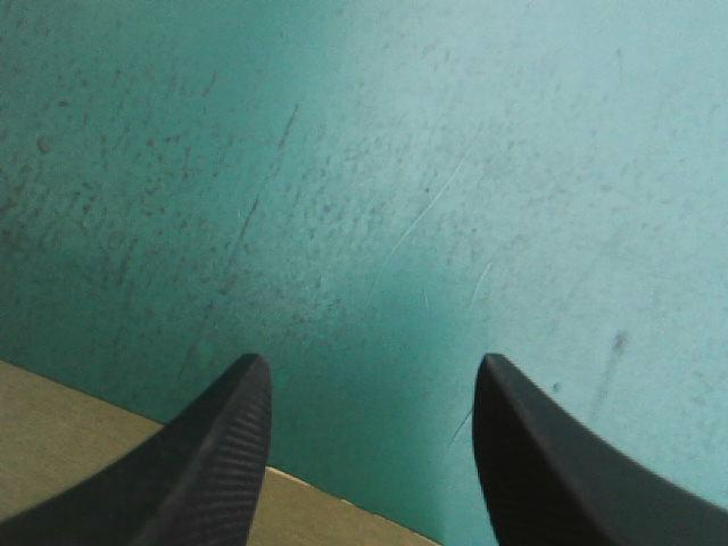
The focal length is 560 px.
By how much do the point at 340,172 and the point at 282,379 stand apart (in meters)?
0.109

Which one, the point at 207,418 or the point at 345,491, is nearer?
the point at 207,418

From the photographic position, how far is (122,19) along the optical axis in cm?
29.8

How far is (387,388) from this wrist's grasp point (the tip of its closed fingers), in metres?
0.163

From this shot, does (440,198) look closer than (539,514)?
No

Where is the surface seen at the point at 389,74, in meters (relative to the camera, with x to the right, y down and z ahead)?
(0.014, -0.088, 0.286)

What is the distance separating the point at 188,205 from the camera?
0.957 ft

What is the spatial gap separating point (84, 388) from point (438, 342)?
0.601ft

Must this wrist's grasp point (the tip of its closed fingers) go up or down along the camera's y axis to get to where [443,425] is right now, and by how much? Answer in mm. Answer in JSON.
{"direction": "down", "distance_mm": 56}

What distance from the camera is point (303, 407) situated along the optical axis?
0.284 metres

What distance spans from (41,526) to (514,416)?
68 millimetres

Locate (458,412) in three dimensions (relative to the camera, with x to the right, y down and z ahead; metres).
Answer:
(0.047, 0.081, 0.277)

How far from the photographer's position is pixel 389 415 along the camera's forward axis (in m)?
0.280

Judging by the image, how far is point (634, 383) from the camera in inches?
10.68

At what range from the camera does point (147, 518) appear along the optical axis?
0.064m

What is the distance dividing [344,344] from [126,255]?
0.400 ft

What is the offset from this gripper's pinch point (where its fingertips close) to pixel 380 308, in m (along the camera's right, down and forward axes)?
(0.007, -0.001, 0.160)

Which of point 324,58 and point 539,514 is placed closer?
point 539,514

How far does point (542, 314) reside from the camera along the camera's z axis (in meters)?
0.276

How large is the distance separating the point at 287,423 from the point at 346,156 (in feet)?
0.454

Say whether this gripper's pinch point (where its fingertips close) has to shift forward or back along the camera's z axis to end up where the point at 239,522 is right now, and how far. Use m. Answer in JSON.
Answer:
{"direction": "back", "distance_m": 0.022}

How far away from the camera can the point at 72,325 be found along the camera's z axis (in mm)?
294

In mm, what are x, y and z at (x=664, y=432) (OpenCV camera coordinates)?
(143, 88, 269)

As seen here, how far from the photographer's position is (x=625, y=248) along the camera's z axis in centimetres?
27.4

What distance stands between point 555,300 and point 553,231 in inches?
1.34
